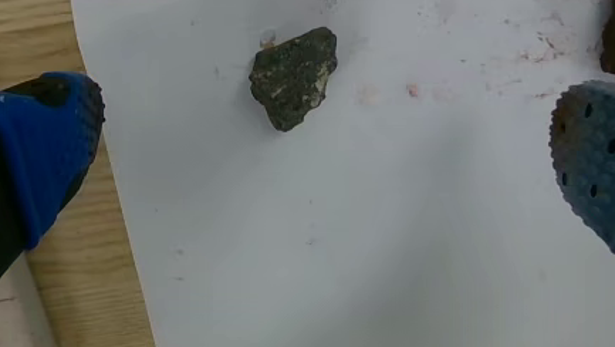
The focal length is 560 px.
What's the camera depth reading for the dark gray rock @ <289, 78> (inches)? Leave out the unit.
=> 5.5
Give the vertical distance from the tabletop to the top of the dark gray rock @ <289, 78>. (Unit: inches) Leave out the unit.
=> 0.7
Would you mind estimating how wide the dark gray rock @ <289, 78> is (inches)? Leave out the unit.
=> 0.9
